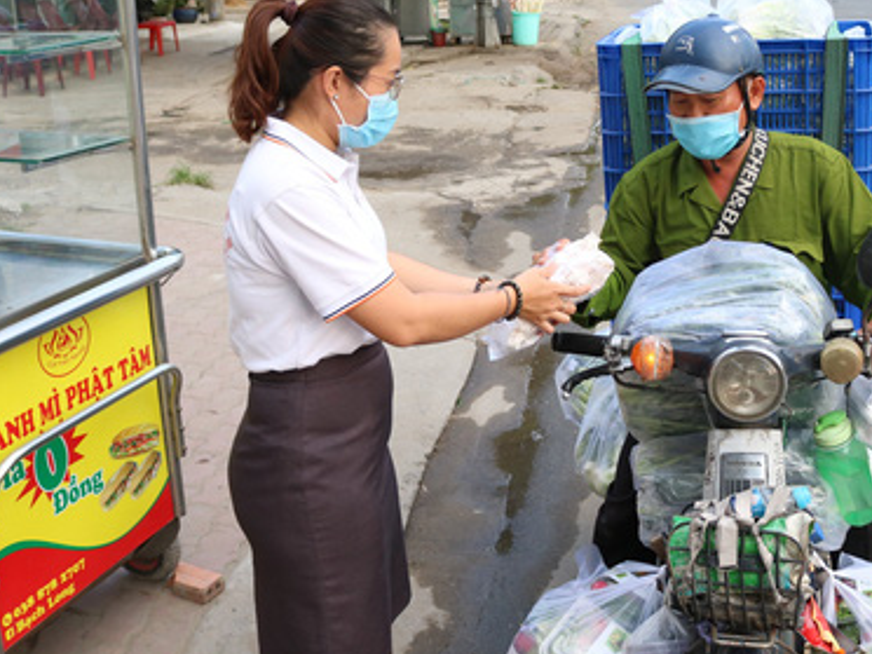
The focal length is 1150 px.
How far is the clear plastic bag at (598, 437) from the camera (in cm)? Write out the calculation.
Edge pixels: (615, 386), (586, 484)
Real size: about 28.2 cm
Size in pixels = sqrt((615 - 586)^2 + (484 - 386)^2) = 102 px
Distance = focal length * real size / size in pixels = 1150 * 28.2 / 102 = 317.9 cm
